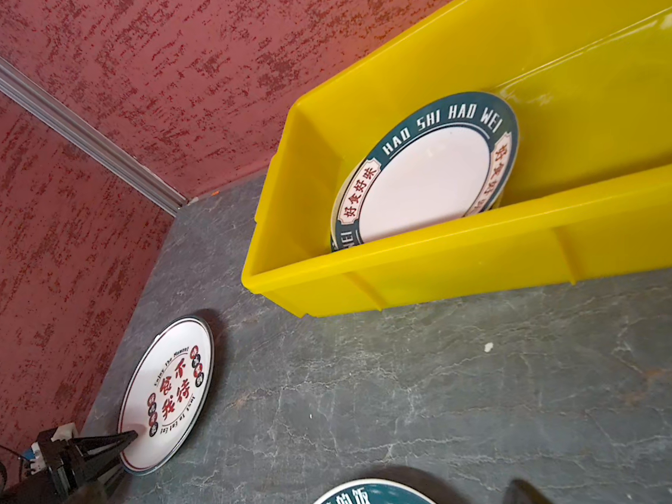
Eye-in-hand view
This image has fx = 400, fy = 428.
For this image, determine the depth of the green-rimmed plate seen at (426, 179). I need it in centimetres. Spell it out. Thirty-eight centimetres.
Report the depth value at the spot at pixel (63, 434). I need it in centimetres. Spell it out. Fifty centimetres.
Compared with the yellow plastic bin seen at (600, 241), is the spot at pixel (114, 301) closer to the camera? Nope.
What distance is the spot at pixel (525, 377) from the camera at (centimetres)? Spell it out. Twenty-nine centimetres.
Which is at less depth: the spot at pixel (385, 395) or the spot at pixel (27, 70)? The spot at pixel (385, 395).
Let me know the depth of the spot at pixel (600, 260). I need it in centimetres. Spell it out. Twenty-seven centimetres.
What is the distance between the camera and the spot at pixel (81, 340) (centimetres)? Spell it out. Seventy centimetres.
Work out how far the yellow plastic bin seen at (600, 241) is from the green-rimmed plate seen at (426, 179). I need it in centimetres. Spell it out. Sixteen centimetres.
